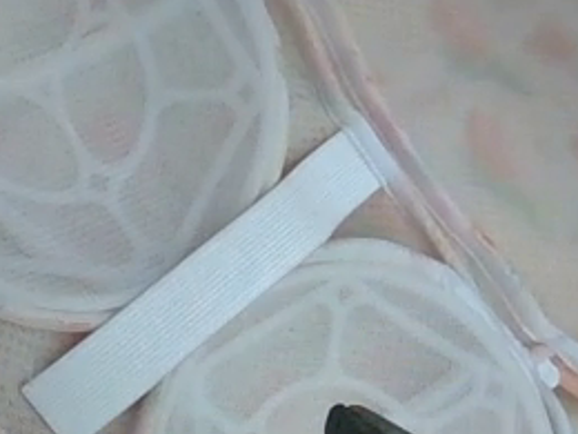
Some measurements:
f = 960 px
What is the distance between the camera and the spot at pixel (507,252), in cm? 37.2cm.
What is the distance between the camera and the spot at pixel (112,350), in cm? 26.4cm.
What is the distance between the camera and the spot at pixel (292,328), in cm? 30.3cm.
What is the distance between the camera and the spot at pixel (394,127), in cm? 33.3cm.
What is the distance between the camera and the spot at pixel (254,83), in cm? 30.6cm.
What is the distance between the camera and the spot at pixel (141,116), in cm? 30.0cm.
